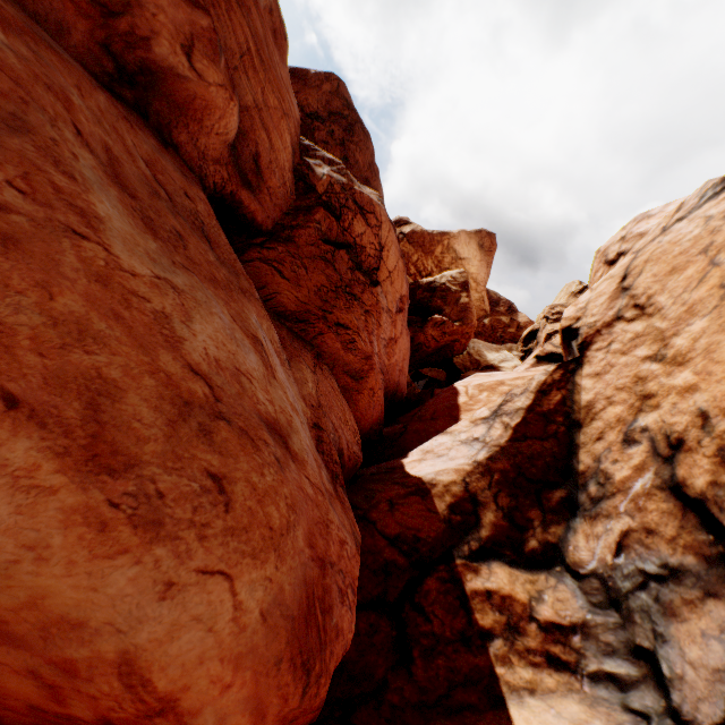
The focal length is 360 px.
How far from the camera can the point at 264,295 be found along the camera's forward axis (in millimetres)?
14359

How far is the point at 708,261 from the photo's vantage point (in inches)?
386

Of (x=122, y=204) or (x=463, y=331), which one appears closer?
(x=122, y=204)

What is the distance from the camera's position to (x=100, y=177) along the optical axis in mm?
6387

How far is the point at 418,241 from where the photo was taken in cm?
5531

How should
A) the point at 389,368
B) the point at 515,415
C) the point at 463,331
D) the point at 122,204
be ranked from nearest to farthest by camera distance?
the point at 122,204 → the point at 515,415 → the point at 389,368 → the point at 463,331

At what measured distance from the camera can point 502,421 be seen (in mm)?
12680

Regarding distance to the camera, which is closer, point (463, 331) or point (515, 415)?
point (515, 415)

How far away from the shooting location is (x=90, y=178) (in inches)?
237

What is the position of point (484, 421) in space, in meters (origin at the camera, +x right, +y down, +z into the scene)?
(4.43, 2.16, 13.19)

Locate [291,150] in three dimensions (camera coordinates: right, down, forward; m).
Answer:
(-3.71, -11.14, 19.02)

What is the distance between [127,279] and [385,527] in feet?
28.9

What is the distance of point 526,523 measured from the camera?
11055 millimetres

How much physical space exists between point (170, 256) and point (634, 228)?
18.8 metres

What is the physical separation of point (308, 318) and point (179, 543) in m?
10.9

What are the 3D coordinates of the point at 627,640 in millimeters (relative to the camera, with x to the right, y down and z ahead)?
(6237, 6557, 8547)

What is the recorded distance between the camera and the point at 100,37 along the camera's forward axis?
9828 mm

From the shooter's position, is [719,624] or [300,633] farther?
[719,624]

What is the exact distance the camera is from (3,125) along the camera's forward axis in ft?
16.8

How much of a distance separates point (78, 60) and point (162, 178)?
4.10 m

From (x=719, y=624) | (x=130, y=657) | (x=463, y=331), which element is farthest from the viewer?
(x=463, y=331)

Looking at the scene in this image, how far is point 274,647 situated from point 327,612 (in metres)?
1.30

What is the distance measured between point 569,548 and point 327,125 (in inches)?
1636
